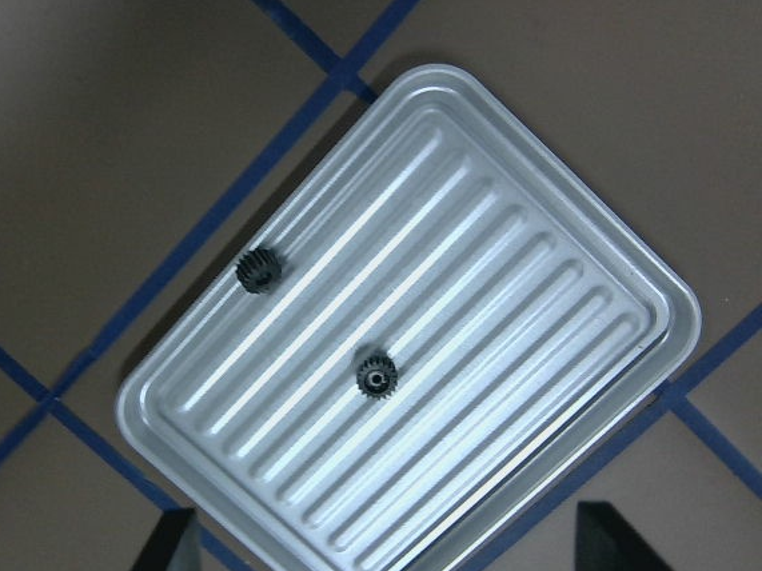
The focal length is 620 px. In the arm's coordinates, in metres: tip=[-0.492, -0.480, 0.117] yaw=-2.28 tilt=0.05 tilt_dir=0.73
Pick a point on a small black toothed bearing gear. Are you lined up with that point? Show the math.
Small black toothed bearing gear: at (259, 268)
Going straight down, the gripper lands at: (376, 379)
Offset right in the picture: about -0.057 m
Offset up in the picture: about 0.057 m
Picture right, in the arm's axes = (cos(yaw), sin(yaw)) = (cos(-2.28), sin(-2.28)) = (-0.651, -0.759)
Picture up, in the arm's axes = (-sin(yaw), cos(yaw)) = (0.759, -0.651)
Move = offset right * picture right + offset up * picture up = -0.057 * (-0.651, -0.759) + 0.057 * (0.759, -0.651) = (0.080, 0.006) m
Target = tip + move = (-0.492, -0.480) + (0.080, 0.006) = (-0.412, -0.474) m
Length of the move = sqrt(0.080^2 + 0.006^2) = 0.080 m
Lined up (within 0.02 m)? 0.080 >= 0.02, so no
